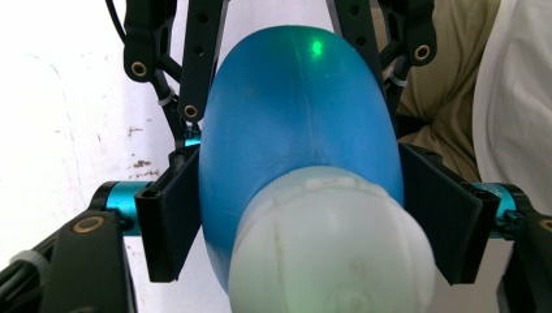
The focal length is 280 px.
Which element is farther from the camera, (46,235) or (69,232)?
(46,235)

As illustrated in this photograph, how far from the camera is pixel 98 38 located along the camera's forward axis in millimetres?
265

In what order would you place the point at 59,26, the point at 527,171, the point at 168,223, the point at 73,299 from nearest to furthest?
1. the point at 73,299
2. the point at 168,223
3. the point at 59,26
4. the point at 527,171

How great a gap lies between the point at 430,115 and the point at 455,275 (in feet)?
1.498

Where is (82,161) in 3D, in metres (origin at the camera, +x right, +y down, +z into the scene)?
(-0.189, 0.004, 0.274)

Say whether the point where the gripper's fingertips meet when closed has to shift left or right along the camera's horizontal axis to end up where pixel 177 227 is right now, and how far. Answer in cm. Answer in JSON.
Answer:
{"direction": "left", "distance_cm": 3.7}

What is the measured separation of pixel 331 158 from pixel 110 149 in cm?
27.3

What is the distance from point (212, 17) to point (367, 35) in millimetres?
55

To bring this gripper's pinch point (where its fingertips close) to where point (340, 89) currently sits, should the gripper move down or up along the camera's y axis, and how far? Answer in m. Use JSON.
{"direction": "up", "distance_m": 0.024}

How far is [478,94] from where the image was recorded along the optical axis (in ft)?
1.272

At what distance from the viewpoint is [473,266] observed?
0.072 meters

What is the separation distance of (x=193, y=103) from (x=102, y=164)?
8.72 inches

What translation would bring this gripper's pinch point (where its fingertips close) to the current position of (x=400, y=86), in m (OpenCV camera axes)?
(0.041, -0.036, 0.001)

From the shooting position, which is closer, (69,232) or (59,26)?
(69,232)

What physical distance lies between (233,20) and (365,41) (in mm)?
206

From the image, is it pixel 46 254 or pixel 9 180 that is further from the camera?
pixel 9 180

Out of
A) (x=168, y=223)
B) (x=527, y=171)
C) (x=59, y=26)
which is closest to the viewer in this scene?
(x=168, y=223)

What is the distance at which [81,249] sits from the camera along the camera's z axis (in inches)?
2.37

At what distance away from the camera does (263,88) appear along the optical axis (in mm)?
71

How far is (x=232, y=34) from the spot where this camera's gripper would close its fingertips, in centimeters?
21.1

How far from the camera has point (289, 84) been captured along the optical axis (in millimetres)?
71

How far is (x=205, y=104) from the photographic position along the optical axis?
0.347 ft

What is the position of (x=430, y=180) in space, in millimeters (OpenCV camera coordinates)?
(46, 7, 83)

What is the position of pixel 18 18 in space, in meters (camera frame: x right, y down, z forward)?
(-0.237, -0.127, 0.260)

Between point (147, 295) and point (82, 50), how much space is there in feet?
0.818

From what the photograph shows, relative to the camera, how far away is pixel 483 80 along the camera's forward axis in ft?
1.264

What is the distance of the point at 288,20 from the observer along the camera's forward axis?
0.276 m
